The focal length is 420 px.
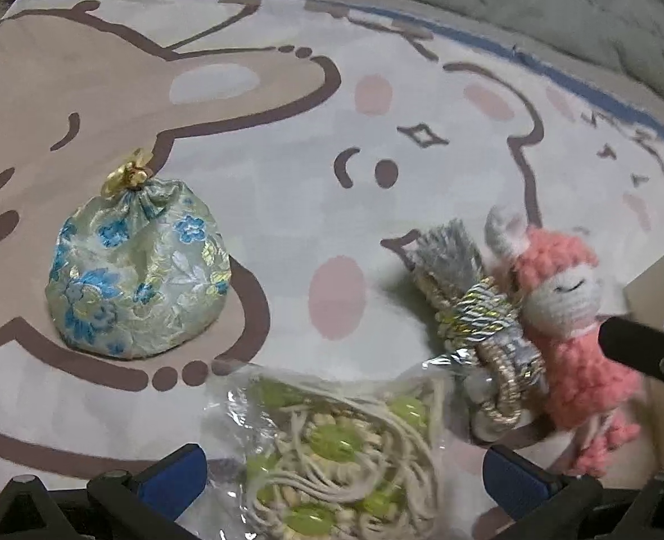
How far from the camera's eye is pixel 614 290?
258 millimetres

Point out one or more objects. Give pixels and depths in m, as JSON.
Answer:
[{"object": "cartoon bear blanket", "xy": [290, 176], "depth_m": 0.244}, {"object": "floral brocade pouch", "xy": [138, 283], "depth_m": 0.170}]

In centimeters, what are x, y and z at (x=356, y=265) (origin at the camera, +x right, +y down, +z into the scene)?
(1.3, -0.3, 22.1)

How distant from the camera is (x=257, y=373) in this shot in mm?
175

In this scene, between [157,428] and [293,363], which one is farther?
[293,363]

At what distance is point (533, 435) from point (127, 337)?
0.202 metres

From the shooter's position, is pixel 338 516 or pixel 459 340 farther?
pixel 459 340

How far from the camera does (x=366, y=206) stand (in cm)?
24.1

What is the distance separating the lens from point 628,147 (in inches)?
14.46

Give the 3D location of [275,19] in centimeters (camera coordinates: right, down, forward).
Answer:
(-5.1, -22.6, 32.5)

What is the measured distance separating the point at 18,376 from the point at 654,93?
2.935 ft

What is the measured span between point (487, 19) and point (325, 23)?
0.973ft

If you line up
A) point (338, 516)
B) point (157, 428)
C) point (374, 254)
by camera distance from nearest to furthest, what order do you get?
point (338, 516)
point (157, 428)
point (374, 254)

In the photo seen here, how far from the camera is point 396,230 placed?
236 millimetres

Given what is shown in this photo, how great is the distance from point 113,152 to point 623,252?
378 millimetres

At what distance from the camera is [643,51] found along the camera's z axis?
1.598ft

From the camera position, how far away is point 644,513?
0.057 m

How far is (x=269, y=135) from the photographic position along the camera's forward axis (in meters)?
0.260
